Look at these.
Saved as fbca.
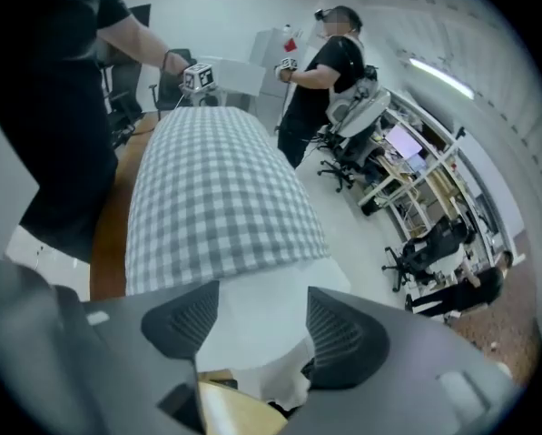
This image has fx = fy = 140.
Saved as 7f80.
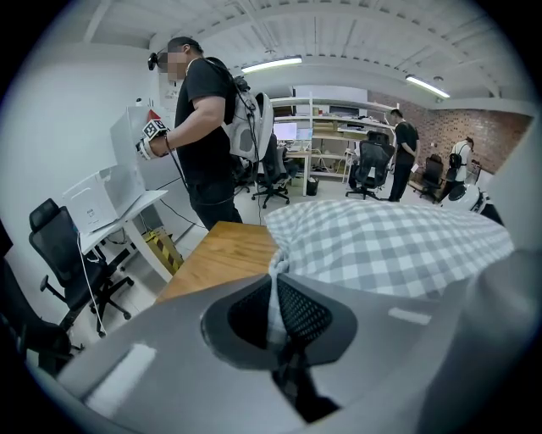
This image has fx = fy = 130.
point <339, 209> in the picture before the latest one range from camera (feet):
5.9
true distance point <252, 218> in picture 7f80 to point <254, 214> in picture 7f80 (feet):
0.3
